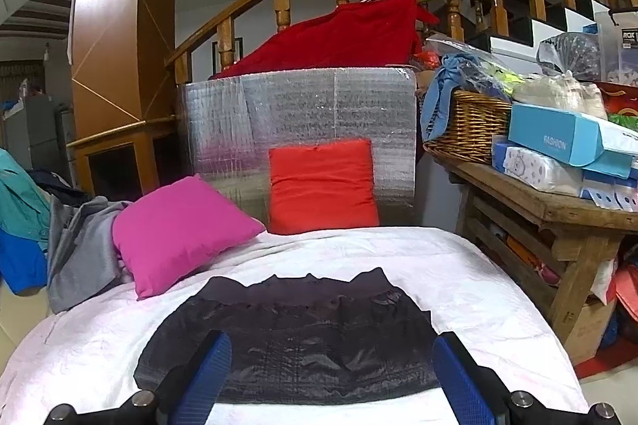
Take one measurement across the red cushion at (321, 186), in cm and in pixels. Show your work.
Actual span ≈ 38.5 cm
Edges: (271, 191), (373, 182)
Span in the image = √((373 - 271)² + (191 - 182)²) = 102 px
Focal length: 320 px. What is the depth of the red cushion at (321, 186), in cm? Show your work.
Depth = focal length · actual span / span in the image = 320 · 38.5 / 102 = 120.8 cm
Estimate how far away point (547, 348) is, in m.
0.49
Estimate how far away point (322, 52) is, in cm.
106.8
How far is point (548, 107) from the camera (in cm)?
55.7
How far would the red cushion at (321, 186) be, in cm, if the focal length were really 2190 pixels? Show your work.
Depth = focal length · actual span / span in the image = 2190 · 38.5 / 102 = 826.6 cm
